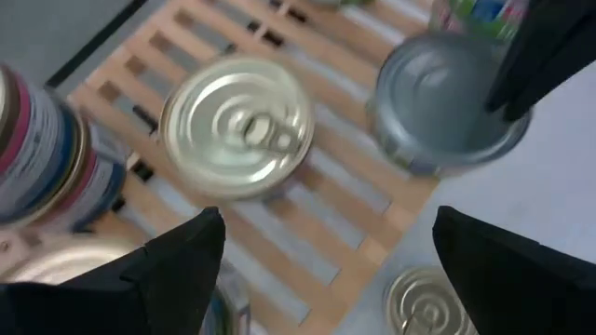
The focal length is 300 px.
Locate a shelf and estimate the distance from the camera (centimetres).
(326, 200), 19.3cm
How far is the spot at pixel (437, 282) located from the gold pull-tab can at (237, 127)?
around 24.2cm
Which is farther out, the spot at pixel (399, 229) or the spot at pixel (422, 272)?
the spot at pixel (422, 272)
For this image, determine the depth of the spot at pixel (553, 252).
around 7.0cm
Locate a grey-topped can with one point.
(448, 101)
